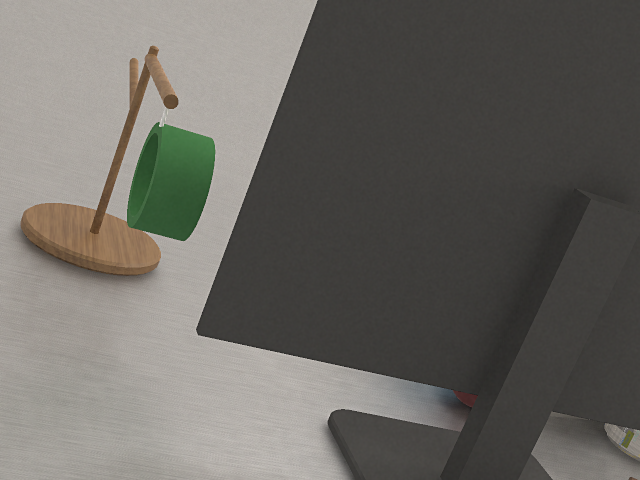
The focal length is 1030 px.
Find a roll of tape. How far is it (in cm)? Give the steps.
Pixel: (171, 182)
Endpoints: (156, 234), (186, 130)
Apparent size = √((186 - 156)² + (234 - 130)²) = 108 px
True size ≈ 9.3 cm
Depth = focal length × true size / apparent size = 1030 × 9.3 / 108 = 88.7 cm
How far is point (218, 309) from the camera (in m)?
0.759
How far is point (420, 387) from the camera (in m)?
1.069
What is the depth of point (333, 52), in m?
0.707
